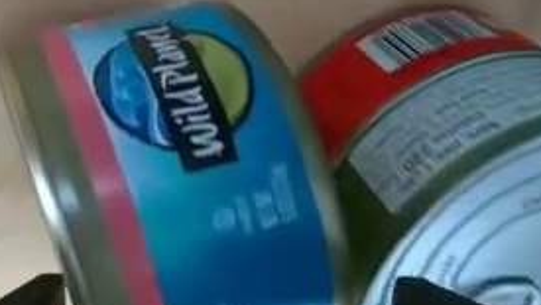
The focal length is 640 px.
Estimate the camera's range to the spot at (368,93).
a. 0.159 metres
b. 0.498 metres
c. 0.282 metres
a
How long would a straight line from the spot at (240,81) to the spot at (183,46) be?
0.011 metres
How much is the distance from the spot at (93,207) to the spot at (368,93)?
a. 0.056 metres
b. 0.086 metres
b
Can you tell how far the spot at (240,81) is from the camera?
a. 0.070 metres
b. 0.046 metres
c. 0.105 metres
c
What depth does the camera see the spot at (174,24) at?
a. 0.191 metres
b. 0.330 metres
c. 0.110 metres
c
Which one is closer to the lens, the spot at (416,185) or the spot at (93,207), in this image?
a. the spot at (416,185)
b. the spot at (93,207)
b
